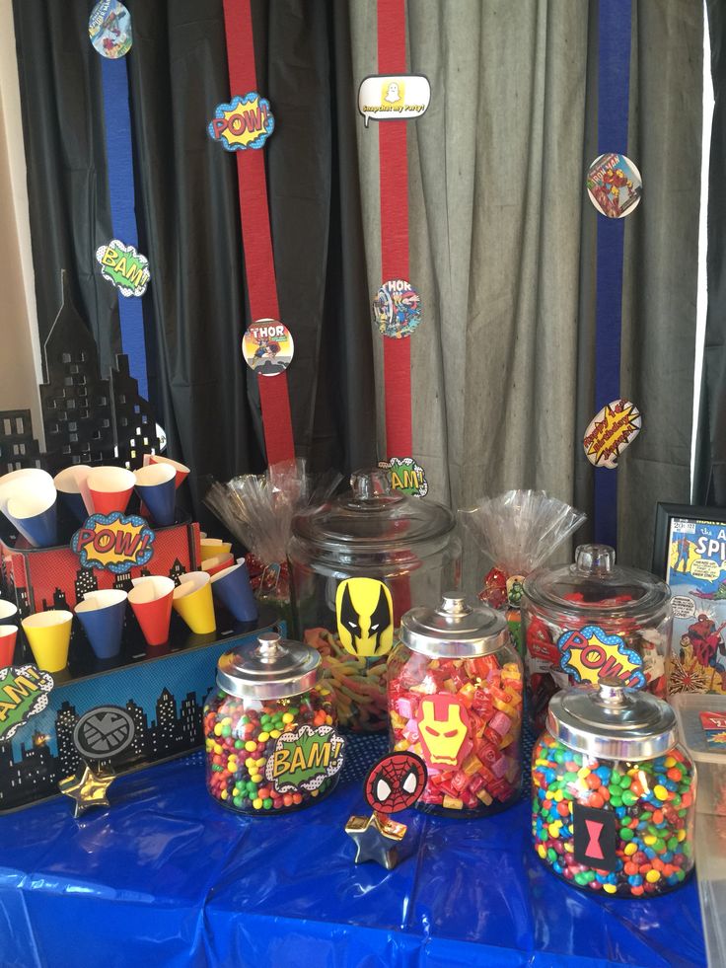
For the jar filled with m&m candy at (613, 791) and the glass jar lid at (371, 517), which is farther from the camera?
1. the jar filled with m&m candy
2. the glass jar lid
2
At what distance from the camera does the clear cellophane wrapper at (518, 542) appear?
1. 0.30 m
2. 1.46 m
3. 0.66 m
2
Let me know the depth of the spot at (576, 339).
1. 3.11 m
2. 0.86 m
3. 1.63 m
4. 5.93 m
3
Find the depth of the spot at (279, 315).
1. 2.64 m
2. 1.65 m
2
